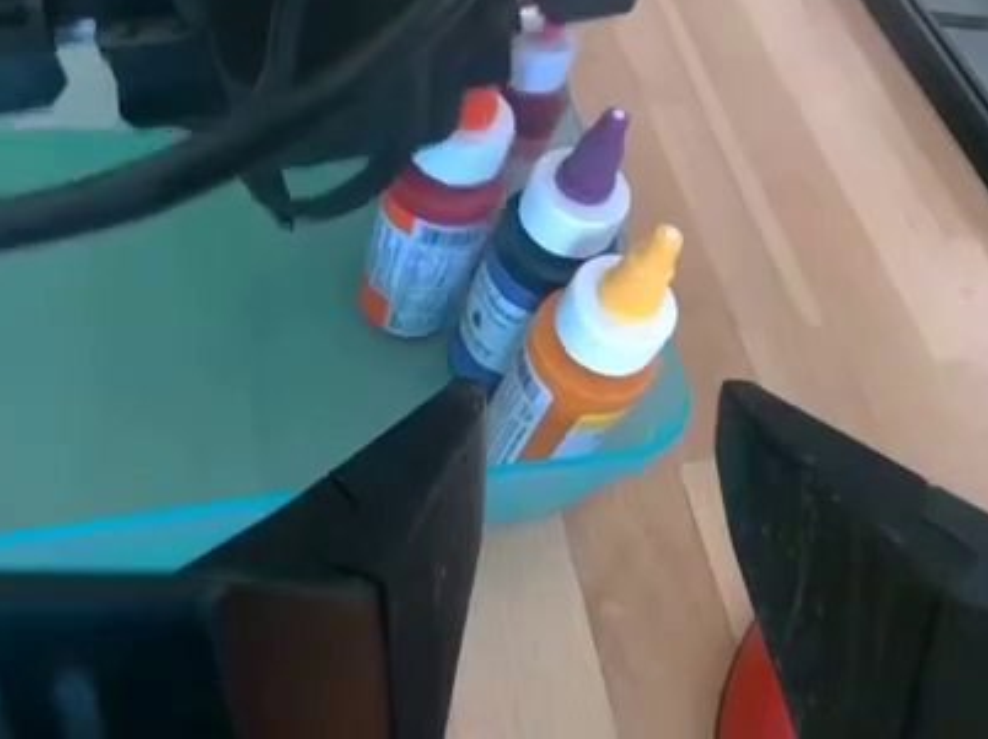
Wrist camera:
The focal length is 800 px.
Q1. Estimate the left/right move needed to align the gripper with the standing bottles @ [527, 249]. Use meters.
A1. 0.010 metres left

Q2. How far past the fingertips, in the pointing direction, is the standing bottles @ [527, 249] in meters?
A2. 0.114 metres

